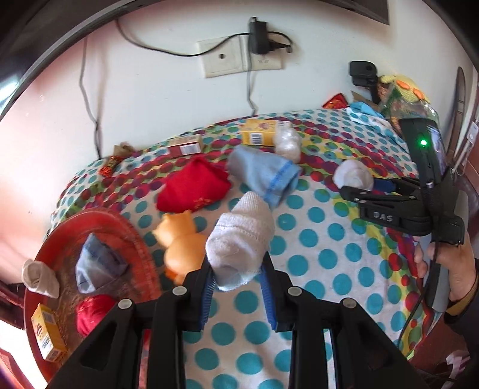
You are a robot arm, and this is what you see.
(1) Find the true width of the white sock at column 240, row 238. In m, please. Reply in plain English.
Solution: The breadth of the white sock at column 240, row 238 is about 0.035 meters.
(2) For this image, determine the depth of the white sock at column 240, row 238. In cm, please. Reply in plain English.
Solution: Measured from the camera, the white sock at column 240, row 238 is 10.3 centimeters away.
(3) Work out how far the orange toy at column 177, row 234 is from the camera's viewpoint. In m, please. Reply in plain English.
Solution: The range from the camera to the orange toy at column 177, row 234 is 0.177 meters.
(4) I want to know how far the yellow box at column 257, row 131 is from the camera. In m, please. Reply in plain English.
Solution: Measured from the camera, the yellow box at column 257, row 131 is 0.300 meters away.
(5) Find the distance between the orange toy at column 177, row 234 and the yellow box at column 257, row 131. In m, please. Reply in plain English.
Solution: The yellow box at column 257, row 131 lies at a distance from the orange toy at column 177, row 234 of about 0.222 meters.
